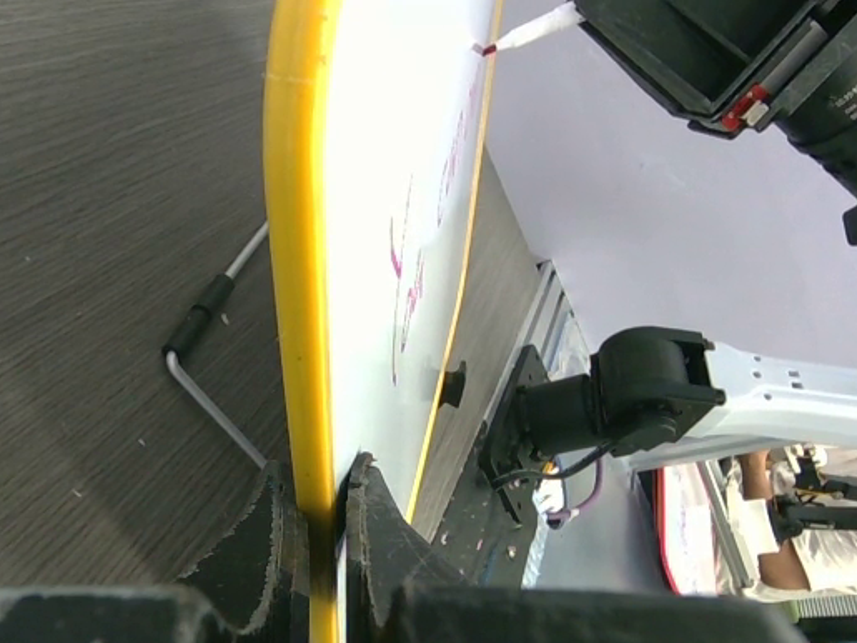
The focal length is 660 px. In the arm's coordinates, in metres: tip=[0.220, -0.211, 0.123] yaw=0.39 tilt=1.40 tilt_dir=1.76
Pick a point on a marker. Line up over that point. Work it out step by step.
Marker: pixel (559, 19)
Spot straight below the gripper: (59, 547)
Gap right in the picture: about 0.105 m
Gap up in the picture: about 0.229 m
Picture right, in the arm's axes = (cos(yaw), sin(yaw)) = (cos(0.39), sin(0.39)) = (0.925, 0.380)
Picture up, in the arm's axes = (-sin(yaw), cos(yaw)) = (-0.380, 0.925)
Move = gap right * picture right + gap up * picture up = 0.105 * (0.925, 0.380) + 0.229 * (-0.380, 0.925) = (0.010, 0.252) m
Goal = tip + move = (0.220, -0.211) + (0.010, 0.252) = (0.230, 0.041) m
Length of the move = sqrt(0.010^2 + 0.252^2) = 0.252 m
Lined up before the move (within 0.02 m)? 0.252 >= 0.02, so no
